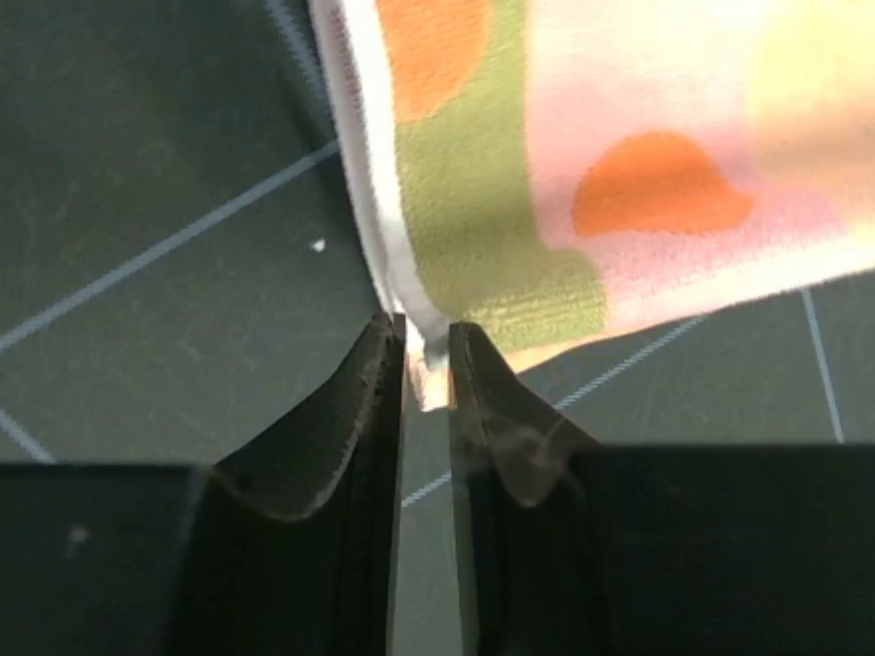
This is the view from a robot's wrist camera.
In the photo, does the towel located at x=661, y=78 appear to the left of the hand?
No.

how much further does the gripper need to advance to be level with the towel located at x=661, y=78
6.3 centimeters.

